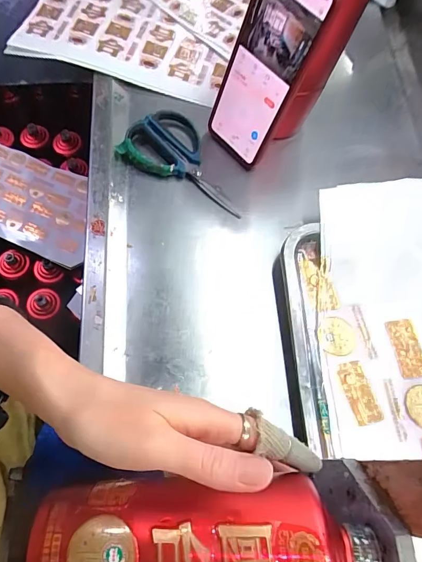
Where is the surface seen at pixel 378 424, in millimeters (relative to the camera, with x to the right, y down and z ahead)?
(154, 137, 351)

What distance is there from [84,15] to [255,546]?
0.64 meters

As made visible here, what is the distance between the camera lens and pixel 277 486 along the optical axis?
20.9 cm

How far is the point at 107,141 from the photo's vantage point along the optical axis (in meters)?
0.46

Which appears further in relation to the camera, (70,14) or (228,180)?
(70,14)

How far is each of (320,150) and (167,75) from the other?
222 mm

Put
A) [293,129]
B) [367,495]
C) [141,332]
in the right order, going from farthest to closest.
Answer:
[293,129] > [141,332] > [367,495]

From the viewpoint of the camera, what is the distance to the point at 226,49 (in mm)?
578

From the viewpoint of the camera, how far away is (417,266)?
1.437 ft

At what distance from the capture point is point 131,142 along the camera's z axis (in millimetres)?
452

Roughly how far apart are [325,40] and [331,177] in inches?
5.58

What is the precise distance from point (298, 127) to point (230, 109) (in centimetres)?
9.9

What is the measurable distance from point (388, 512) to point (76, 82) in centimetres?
118.1

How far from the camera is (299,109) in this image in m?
0.48

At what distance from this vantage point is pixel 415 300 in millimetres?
424

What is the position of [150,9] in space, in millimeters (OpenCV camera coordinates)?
(-92, -371, 580)

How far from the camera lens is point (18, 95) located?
3.413 ft

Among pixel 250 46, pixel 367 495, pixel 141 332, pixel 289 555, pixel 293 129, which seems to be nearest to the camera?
pixel 289 555

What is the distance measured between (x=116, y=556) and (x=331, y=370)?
26.6cm

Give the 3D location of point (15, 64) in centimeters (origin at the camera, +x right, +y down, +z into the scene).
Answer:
(-52.0, -55.5, 101.4)

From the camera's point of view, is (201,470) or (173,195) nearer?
(201,470)

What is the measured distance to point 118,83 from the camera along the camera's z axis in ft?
1.65

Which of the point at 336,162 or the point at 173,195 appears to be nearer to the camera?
the point at 173,195
